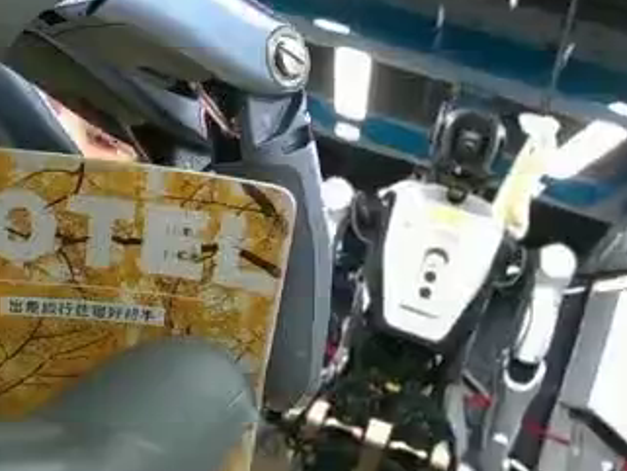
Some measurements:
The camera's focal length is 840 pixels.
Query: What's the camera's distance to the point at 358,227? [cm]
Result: 206.0 centimeters.
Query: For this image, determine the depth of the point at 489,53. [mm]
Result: Around 3567 millimeters.
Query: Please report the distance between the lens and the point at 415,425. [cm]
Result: 205.4 centimeters.
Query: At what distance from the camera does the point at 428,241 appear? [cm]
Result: 190.0 centimeters, roughly.
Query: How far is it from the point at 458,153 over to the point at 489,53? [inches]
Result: That's roughly 66.2 inches.
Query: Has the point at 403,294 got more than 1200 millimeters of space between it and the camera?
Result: yep
